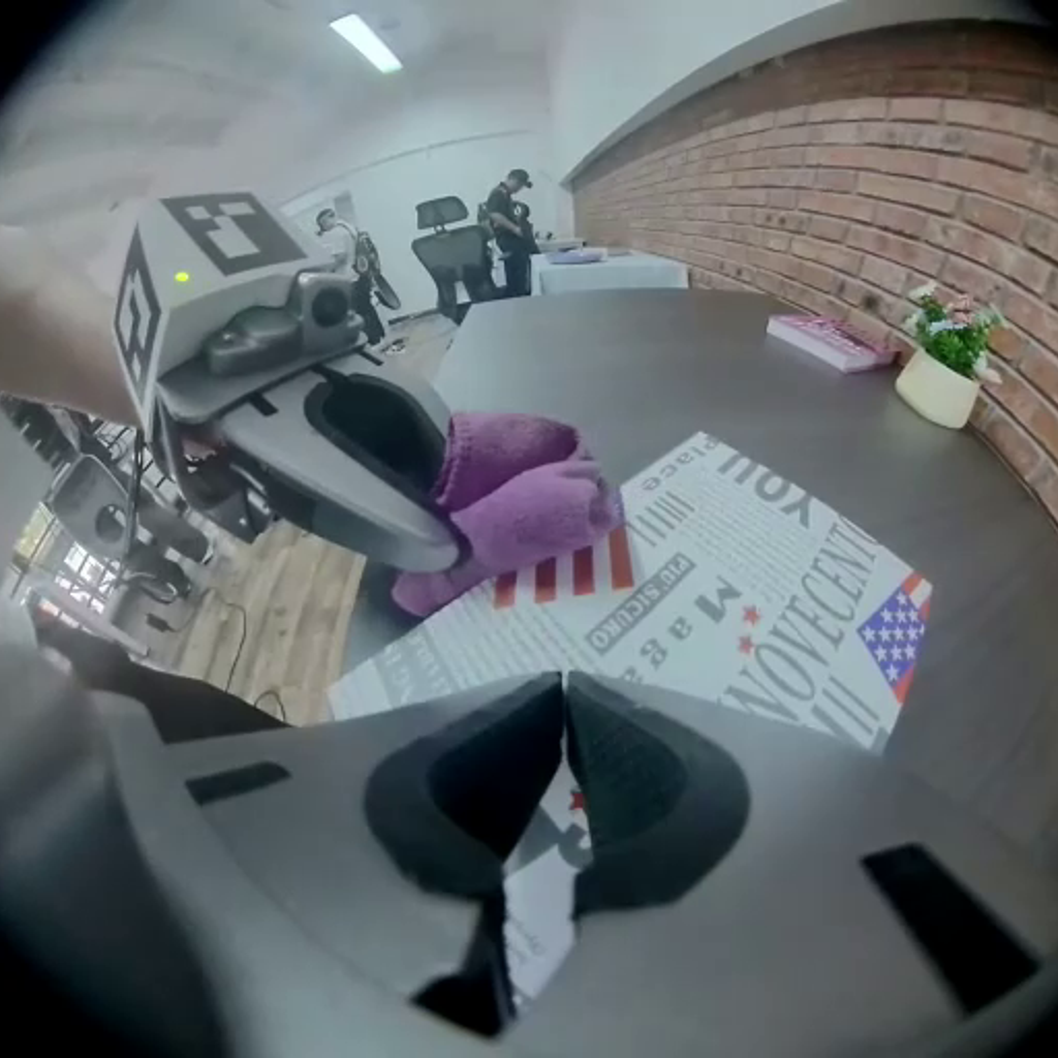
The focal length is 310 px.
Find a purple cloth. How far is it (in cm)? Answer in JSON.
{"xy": [521, 486], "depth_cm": 10.6}
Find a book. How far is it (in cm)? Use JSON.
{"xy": [821, 335], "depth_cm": 36.3}
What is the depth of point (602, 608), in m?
0.12
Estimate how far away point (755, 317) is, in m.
0.50
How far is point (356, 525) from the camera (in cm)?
9.5
